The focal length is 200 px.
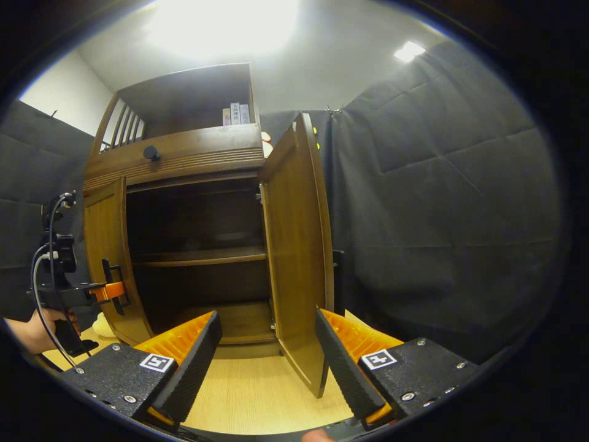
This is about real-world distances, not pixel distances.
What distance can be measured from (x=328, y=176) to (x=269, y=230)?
0.982 meters

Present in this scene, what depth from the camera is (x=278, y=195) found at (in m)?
0.353

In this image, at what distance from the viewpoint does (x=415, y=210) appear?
0.717 meters

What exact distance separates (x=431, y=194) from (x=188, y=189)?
0.881 meters

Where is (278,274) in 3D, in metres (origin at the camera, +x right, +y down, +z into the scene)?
(-0.032, 0.133, 0.414)

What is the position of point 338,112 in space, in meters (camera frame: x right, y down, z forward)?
(0.357, -0.911, 1.249)

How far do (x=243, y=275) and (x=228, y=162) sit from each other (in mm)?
595

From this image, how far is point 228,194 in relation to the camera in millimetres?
818

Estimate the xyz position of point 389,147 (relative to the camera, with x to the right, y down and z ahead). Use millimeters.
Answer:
(485, -411, 837)

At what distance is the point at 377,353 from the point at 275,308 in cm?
45.1

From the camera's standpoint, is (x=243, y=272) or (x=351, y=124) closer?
(x=243, y=272)

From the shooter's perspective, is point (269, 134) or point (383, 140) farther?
point (269, 134)

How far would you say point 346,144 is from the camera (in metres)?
1.166

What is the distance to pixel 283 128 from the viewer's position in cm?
131.5

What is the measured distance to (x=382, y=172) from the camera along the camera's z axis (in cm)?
89.4

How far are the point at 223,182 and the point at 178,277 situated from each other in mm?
602

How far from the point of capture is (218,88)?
0.640m

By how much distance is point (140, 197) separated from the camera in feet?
1.636

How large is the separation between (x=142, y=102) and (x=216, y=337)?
3.443 feet

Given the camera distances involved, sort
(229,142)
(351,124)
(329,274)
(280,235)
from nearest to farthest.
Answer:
(329,274) → (280,235) → (229,142) → (351,124)

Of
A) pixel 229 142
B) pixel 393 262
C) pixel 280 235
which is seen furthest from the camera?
pixel 393 262

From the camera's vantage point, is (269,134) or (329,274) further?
(269,134)

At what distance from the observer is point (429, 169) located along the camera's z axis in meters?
0.646
